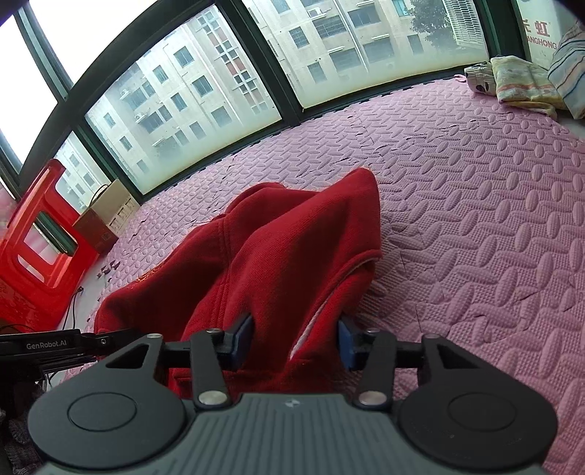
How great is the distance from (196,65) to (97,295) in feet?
2.028

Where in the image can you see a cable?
(72, 303)

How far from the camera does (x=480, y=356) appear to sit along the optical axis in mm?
127

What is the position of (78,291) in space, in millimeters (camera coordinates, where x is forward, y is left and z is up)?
(606, 622, -112)

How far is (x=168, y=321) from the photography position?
0.216 metres

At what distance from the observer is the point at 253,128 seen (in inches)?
26.80

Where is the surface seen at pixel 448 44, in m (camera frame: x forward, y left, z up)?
(0.445, -0.396, 0.531)

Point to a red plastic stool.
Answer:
(33, 252)

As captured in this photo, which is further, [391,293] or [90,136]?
[90,136]

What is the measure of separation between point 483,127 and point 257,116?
1.811ft

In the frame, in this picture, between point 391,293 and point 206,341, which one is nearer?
point 206,341

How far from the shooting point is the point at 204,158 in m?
0.745

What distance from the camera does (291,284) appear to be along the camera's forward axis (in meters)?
0.141

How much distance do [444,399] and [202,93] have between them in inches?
30.55

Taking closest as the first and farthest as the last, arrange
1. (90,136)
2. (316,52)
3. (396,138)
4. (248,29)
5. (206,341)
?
1. (206,341)
2. (396,138)
3. (248,29)
4. (316,52)
5. (90,136)

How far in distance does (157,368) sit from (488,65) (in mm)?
620

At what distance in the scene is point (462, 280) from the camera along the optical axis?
6.68 inches

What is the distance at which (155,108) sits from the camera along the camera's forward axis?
0.632 metres

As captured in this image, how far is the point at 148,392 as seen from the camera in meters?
0.053
